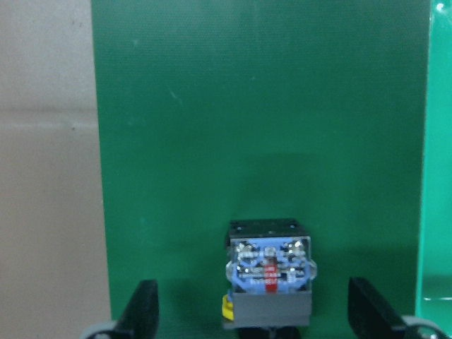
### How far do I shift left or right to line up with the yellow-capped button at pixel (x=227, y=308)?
1.2 cm to the left.

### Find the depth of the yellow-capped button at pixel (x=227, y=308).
14.8 cm.

